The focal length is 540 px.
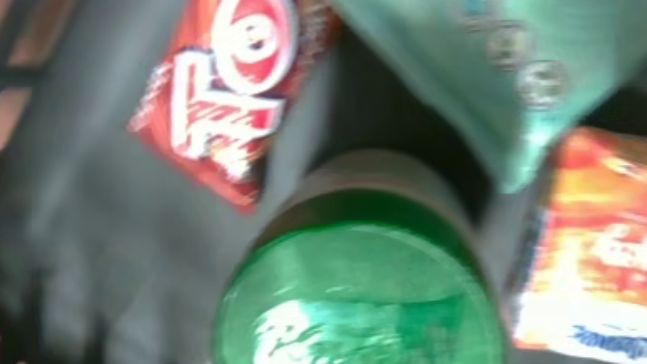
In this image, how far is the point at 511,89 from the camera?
16.1 cm

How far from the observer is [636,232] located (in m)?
0.155

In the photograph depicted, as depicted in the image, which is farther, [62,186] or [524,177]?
[62,186]

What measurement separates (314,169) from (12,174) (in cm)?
10.8

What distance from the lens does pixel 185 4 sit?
0.598 ft

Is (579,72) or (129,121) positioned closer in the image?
(579,72)

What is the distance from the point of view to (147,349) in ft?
0.729

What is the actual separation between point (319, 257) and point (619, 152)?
3.91 inches

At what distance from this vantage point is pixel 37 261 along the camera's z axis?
0.218 meters

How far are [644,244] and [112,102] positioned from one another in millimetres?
180

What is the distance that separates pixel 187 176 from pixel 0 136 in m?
0.060

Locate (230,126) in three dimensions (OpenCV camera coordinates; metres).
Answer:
(-0.029, -0.017, 0.176)

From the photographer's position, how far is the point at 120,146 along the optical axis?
20.2cm

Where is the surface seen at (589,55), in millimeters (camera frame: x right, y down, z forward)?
(76, -36, 154)

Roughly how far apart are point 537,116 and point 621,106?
0.033 meters

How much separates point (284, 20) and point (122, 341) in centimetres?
14.5

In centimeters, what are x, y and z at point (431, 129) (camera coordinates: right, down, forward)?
(3.7, -1.8, 18.4)

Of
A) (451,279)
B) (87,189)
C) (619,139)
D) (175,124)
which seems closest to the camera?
(451,279)

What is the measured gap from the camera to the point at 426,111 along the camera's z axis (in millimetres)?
183

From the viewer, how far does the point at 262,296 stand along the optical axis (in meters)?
0.116

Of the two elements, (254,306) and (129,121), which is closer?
(254,306)

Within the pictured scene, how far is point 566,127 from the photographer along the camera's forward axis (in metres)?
0.161

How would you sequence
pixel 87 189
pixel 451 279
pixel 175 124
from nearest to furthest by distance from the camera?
pixel 451 279
pixel 175 124
pixel 87 189
